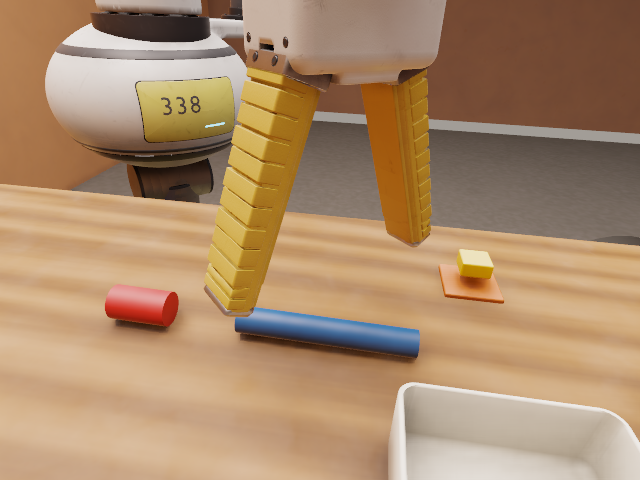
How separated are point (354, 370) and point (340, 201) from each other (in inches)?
94.42

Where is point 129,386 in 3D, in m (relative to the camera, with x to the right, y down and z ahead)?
(-0.121, 0.093, 0.254)

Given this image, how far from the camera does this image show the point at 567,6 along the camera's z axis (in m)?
4.183

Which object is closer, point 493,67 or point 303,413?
point 303,413

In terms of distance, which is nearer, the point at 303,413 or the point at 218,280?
the point at 218,280

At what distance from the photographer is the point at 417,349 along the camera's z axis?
27.3cm

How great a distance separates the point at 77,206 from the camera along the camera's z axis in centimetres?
47.6

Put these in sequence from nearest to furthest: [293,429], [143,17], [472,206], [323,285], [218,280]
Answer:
[218,280]
[293,429]
[323,285]
[143,17]
[472,206]

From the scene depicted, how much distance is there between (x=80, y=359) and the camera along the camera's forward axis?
0.272 metres

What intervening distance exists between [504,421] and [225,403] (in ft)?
0.521

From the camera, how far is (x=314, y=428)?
233 millimetres

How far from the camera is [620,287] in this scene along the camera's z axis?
0.372m

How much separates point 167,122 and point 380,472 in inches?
21.39

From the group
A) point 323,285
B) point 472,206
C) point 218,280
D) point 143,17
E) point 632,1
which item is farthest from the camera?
point 632,1

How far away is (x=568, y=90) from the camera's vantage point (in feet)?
14.941

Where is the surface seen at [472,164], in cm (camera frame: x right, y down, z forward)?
(130.6, -64.6, 343.2)

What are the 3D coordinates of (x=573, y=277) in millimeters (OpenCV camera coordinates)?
(242, 36, 383)

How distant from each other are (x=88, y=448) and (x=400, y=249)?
0.307 metres

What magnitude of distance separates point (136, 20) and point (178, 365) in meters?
0.518

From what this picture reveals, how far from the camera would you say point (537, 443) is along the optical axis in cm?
21.4

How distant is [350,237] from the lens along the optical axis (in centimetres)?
43.5

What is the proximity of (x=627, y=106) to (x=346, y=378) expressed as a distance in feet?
18.835

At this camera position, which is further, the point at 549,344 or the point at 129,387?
the point at 549,344
